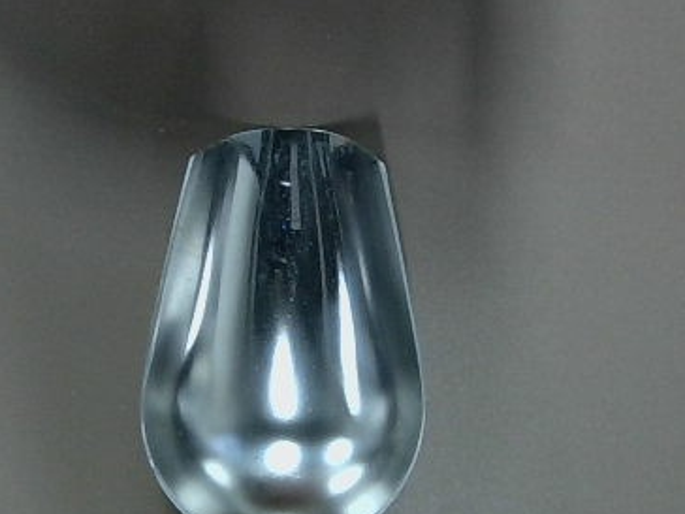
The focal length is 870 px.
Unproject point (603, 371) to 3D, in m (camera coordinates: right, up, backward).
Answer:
(0.099, -0.044, -0.334)

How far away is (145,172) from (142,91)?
30 millimetres

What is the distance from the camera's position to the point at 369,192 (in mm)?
310

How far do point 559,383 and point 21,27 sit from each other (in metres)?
0.241

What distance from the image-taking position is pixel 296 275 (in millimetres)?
302

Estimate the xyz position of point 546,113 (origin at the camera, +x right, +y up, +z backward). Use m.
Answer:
(0.075, 0.053, -0.324)

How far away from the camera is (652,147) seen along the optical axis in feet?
1.070

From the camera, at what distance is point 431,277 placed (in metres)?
0.329

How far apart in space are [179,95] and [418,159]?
3.62 inches

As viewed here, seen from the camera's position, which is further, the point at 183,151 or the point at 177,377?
the point at 183,151

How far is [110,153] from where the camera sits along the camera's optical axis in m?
0.322

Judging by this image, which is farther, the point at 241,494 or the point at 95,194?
the point at 95,194

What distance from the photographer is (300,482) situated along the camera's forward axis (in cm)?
29.3

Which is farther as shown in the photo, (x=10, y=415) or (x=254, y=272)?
(x=10, y=415)

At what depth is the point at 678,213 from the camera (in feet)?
1.078

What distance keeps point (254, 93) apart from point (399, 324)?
0.100 meters

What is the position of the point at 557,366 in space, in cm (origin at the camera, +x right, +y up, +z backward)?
(8.2, -4.1, -33.3)

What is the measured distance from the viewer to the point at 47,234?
1.065 feet

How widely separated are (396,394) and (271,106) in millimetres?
114

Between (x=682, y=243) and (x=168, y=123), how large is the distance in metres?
0.197

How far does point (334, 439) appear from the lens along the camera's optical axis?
0.297m
